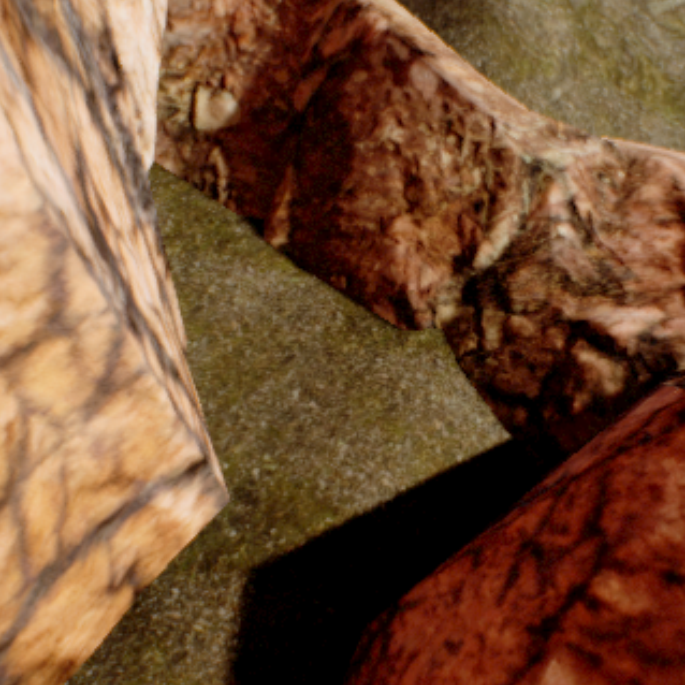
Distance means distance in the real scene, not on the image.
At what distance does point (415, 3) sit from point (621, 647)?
39.1 feet

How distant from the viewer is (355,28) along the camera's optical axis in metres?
10.1

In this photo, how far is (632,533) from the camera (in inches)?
177

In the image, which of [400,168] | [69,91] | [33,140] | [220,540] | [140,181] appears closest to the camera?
[33,140]

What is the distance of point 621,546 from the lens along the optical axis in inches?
176

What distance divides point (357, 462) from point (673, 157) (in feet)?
21.1

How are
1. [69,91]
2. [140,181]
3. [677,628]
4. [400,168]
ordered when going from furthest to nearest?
[400,168], [140,181], [69,91], [677,628]

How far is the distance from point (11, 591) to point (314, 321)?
466 centimetres

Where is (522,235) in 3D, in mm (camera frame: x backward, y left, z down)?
(-8637, -2354, -1382)

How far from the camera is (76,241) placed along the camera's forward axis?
484 cm

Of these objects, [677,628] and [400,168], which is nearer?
[677,628]

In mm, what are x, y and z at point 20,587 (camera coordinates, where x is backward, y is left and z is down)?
(-5289, 2252, 1756)

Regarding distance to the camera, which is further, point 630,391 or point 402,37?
point 402,37

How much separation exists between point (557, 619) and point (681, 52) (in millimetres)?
11851

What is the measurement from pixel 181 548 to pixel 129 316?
271cm

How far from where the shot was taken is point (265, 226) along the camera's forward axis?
9.99m

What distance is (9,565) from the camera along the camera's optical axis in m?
5.09

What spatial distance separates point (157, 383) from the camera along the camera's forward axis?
587 centimetres

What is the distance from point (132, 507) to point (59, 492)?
3.06ft

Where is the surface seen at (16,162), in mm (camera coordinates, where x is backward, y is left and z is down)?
(-4158, 1779, -1002)

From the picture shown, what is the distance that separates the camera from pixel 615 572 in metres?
4.40

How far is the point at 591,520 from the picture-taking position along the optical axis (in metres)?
4.83
